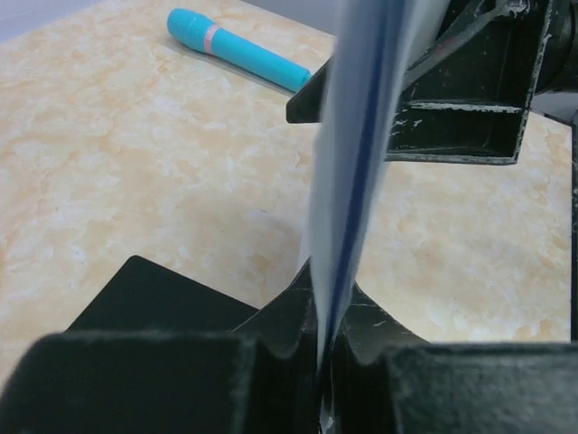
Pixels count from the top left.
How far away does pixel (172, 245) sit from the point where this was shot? Around 13.7 in
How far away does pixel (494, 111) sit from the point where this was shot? Around 6.3 in
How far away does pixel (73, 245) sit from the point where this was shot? Around 13.4 in
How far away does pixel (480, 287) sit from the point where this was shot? Around 13.7 in
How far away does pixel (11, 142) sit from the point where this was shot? Around 16.0 in
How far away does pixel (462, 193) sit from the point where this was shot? Around 16.8 in
